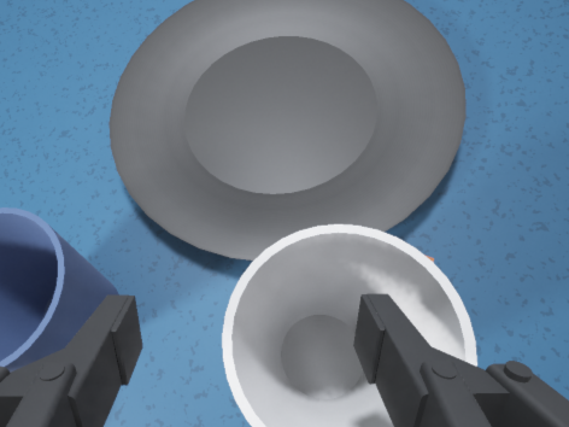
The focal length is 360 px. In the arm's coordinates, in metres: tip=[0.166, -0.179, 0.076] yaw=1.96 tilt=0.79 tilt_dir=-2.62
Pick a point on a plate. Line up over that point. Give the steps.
Plate: at (286, 112)
Spot straight below the gripper: (265, 340)
Gap right in the picture ≈ 0.015 m
Gap up in the picture ≈ 0.170 m
Picture right, in the arm's axes = (cos(yaw), sin(yaw)) = (cos(1.96), sin(1.96)) = (-0.379, 0.925)
Picture up, in the arm's axes = (-sin(yaw), cos(yaw)) = (-0.925, -0.379)
Move = gap right × picture right + gap up × picture up = 0.015 × (-0.379, 0.925) + 0.170 × (-0.925, -0.379) = (-0.163, -0.051) m
New position = tip + move = (0.166, -0.179) + (-0.163, -0.051) = (0.003, -0.230) m
Length of the move = √((-0.163)² + (-0.051)²) = 0.171 m
Lined up before moving (within 0.02 m)? 0.171 ≥ 0.02, so no
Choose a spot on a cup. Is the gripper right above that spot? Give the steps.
Cup: at (315, 344)
Spot straight below the gripper: (265, 340)
Gap right in the picture ≈ 0.025 m
Gap up in the picture ≈ 0.003 m
Picture right, in the arm's axes = (cos(yaw), sin(yaw)) = (cos(1.96), sin(1.96)) = (-0.379, 0.925)
Picture up, in the arm's axes = (-sin(yaw), cos(yaw)) = (-0.925, -0.379)
Move = gap right × picture right + gap up × picture up = 0.025 × (-0.379, 0.925) + 0.003 × (-0.925, -0.379) = (-0.012, 0.022) m
New position = tip + move = (0.166, -0.179) + (-0.012, 0.022) = (0.154, -0.157) m
Length of the move = √((-0.012)² + 0.022²) = 0.025 m
Lined up (within 0.02 m)? 0.025 ≥ 0.02, so no
